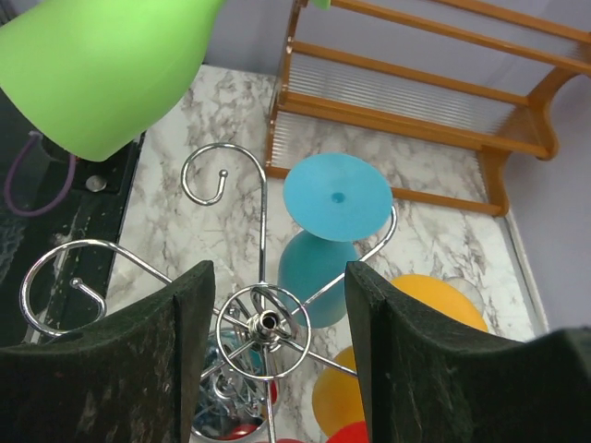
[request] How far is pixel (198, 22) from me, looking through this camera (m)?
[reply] 0.197 m
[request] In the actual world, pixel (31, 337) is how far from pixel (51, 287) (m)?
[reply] 0.067 m
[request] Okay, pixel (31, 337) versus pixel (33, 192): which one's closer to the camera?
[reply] pixel (31, 337)
